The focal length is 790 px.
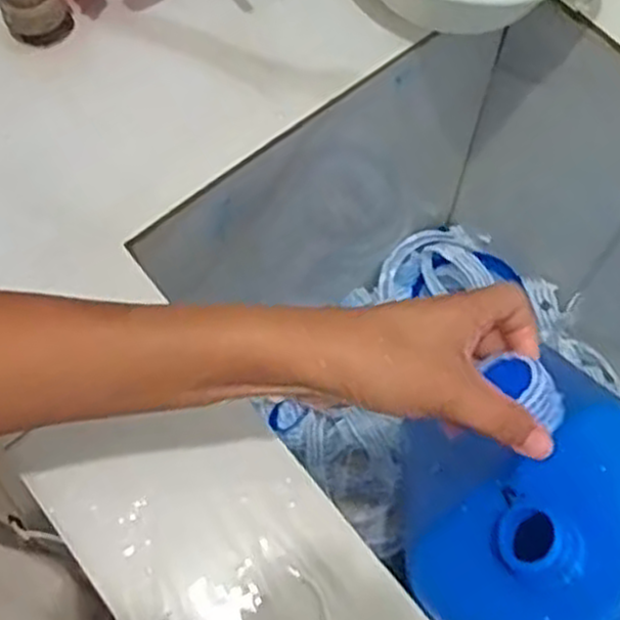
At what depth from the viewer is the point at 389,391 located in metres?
0.348

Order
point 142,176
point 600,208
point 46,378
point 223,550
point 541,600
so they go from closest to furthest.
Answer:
point 46,378 → point 541,600 → point 223,550 → point 142,176 → point 600,208

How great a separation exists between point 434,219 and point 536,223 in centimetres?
12.0

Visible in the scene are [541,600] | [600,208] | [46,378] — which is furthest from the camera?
[600,208]

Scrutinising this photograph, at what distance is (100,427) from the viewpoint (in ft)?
1.610

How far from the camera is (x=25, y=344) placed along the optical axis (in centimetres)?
34.1

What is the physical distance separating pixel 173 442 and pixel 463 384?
0.685ft

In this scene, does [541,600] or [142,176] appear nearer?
[541,600]

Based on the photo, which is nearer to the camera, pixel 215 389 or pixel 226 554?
pixel 215 389

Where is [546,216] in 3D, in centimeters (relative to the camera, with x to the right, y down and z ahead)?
(27.2, -11.0, 89.9)

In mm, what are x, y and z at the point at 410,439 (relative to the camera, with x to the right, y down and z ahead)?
(108, 133, 874)

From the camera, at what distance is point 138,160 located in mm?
545

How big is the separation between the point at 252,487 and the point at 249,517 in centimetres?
1.6

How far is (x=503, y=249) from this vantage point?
93.5 cm

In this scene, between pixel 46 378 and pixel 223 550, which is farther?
pixel 223 550

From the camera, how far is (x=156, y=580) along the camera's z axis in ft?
1.547

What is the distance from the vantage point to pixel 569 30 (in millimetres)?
639

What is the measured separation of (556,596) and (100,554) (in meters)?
0.246

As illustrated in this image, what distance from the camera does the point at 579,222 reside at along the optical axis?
2.891 ft

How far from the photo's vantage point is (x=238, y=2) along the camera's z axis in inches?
23.91

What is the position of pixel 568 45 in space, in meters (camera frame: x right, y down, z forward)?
(0.222, -0.227, 0.649)

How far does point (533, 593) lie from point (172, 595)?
197 mm

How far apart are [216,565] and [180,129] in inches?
11.36
